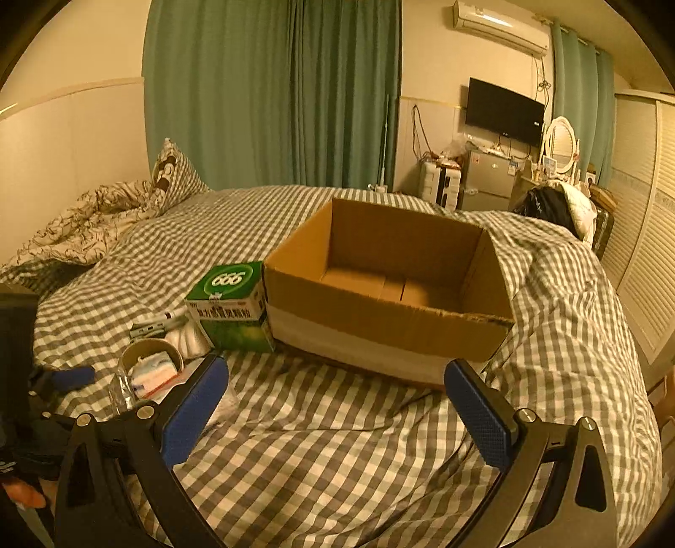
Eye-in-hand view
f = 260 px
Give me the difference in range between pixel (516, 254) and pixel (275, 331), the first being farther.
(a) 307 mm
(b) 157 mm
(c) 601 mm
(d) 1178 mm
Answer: (b)
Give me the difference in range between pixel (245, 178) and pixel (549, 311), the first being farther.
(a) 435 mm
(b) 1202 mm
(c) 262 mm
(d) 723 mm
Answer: (b)
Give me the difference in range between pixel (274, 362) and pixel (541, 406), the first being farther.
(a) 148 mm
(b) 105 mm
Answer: (b)
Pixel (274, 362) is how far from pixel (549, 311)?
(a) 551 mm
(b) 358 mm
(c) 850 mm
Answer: (b)
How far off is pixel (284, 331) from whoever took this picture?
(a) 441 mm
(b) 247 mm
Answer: (b)
